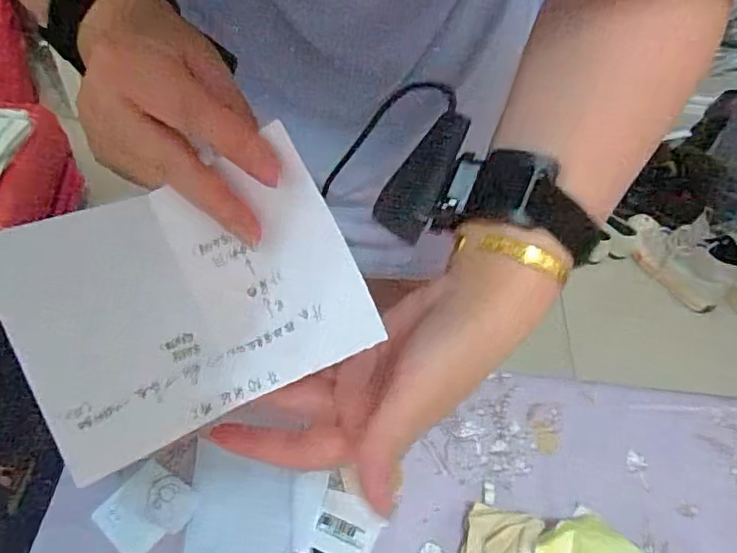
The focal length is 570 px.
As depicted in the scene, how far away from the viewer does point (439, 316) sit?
0.881 ft

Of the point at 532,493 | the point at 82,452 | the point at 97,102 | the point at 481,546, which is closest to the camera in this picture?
the point at 82,452

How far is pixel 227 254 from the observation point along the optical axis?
256 millimetres

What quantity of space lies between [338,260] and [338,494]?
0.830 feet

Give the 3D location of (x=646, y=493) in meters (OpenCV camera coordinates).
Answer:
(0.232, 0.182, 0.481)

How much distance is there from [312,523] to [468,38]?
1.279 feet

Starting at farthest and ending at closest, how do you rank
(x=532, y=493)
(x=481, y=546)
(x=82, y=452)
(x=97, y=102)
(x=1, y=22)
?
(x=1, y=22) > (x=532, y=493) > (x=481, y=546) > (x=97, y=102) > (x=82, y=452)

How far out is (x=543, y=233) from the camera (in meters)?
0.267

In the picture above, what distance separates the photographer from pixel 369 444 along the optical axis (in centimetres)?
21.9

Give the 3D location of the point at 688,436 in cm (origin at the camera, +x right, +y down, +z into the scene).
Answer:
(29.2, 14.7, 53.1)

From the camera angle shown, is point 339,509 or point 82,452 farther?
point 339,509

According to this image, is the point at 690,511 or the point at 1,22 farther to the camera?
the point at 1,22

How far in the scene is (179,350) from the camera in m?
0.247

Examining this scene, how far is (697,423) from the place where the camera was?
1.779 ft

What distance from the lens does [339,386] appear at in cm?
28.3

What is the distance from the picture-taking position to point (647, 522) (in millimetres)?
458

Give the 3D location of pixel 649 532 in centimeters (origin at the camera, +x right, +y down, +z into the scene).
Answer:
(22.1, 20.2, 45.3)

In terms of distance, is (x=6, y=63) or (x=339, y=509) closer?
(x=339, y=509)

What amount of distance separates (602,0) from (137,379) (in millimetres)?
269

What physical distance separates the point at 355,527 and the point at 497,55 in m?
0.377

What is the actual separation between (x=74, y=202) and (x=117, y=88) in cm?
102.6

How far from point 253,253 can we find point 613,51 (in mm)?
190

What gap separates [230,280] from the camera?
257 mm
